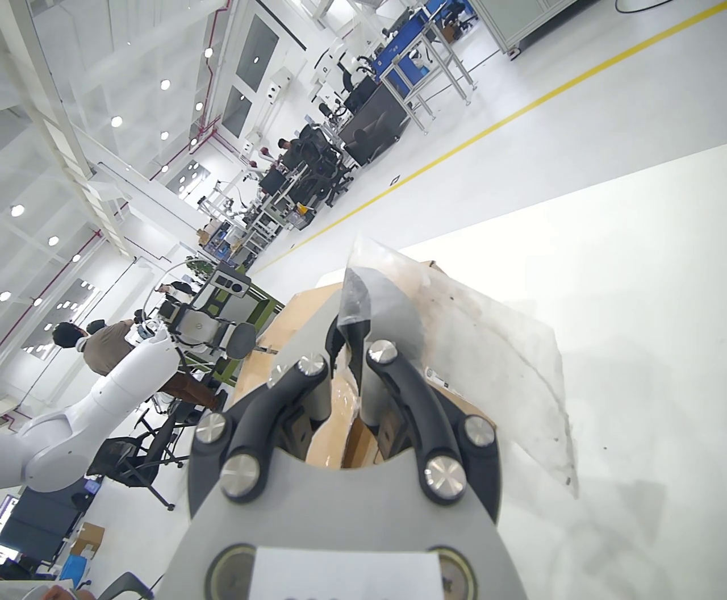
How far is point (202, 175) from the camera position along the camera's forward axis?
5668mm

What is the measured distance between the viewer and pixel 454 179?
6.511ft

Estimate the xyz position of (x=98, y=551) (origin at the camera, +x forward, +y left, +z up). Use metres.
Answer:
(2.528, 2.798, -2.847)

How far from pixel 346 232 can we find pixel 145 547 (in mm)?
3241

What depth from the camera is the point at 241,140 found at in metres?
5.74

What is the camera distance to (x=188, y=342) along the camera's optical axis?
16.92 inches

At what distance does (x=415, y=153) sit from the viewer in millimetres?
2852

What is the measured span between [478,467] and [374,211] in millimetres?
2790

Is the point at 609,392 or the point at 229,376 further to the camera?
the point at 229,376

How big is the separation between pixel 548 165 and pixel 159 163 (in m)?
6.91

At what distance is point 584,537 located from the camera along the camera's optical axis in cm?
18.4

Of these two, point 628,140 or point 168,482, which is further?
point 168,482

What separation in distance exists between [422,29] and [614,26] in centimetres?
141.7

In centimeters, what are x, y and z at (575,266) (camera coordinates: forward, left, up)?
(31.0, -26.1, 2.7)

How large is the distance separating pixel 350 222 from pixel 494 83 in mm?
1948

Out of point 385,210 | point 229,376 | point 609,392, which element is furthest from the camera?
point 385,210

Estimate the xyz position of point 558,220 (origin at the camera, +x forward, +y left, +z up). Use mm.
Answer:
(362, -280, 96)

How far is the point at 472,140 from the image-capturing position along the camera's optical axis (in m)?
2.13

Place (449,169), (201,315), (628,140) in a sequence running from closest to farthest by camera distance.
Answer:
(201,315), (628,140), (449,169)

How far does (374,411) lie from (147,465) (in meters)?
2.75

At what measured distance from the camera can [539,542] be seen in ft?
0.67

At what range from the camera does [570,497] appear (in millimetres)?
205

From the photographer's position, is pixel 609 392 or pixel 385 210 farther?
pixel 385 210
